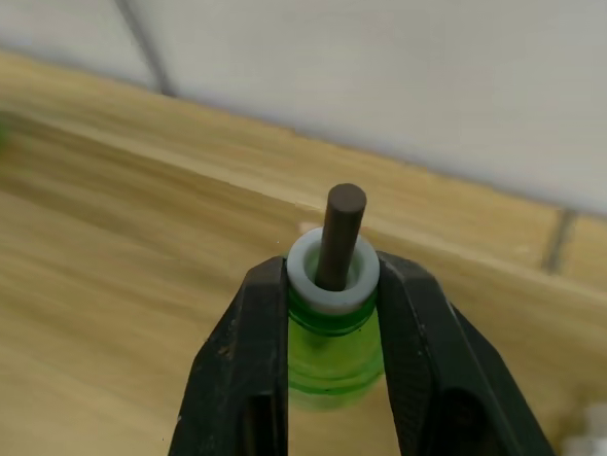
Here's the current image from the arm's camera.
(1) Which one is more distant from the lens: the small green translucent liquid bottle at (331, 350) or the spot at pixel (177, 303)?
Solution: The spot at pixel (177, 303).
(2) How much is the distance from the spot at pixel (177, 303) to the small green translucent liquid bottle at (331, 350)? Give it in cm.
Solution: 12 centimeters.
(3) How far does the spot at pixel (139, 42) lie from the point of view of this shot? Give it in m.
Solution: 0.26 meters.
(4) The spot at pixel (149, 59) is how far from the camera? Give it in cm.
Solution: 27 centimeters.
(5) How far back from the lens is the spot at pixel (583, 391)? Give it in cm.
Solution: 18 centimeters.
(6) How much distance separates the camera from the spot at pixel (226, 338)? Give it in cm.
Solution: 7 centimeters.
